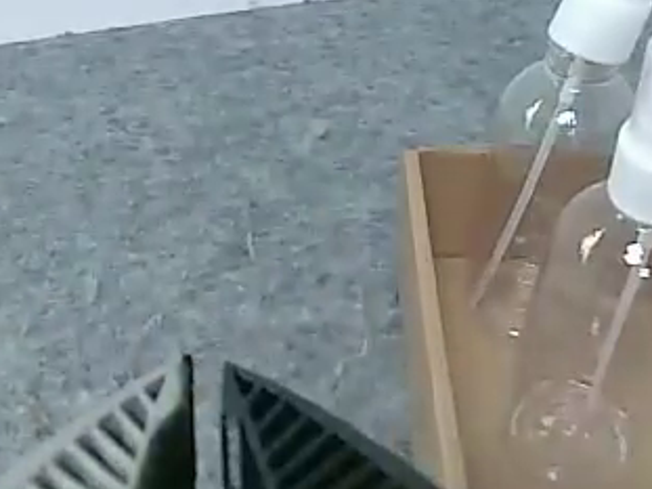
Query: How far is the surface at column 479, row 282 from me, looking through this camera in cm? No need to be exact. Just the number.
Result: 31
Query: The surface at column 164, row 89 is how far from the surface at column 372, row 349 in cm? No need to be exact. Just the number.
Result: 16
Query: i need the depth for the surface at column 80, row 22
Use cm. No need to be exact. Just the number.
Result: 44
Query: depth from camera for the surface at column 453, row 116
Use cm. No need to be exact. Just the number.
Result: 37
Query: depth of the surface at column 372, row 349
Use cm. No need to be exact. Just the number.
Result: 29
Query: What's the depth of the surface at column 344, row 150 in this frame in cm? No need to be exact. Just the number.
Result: 35
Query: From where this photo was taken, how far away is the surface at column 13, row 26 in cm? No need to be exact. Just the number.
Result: 43
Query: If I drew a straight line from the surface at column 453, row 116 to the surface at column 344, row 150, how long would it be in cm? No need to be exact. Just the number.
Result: 5
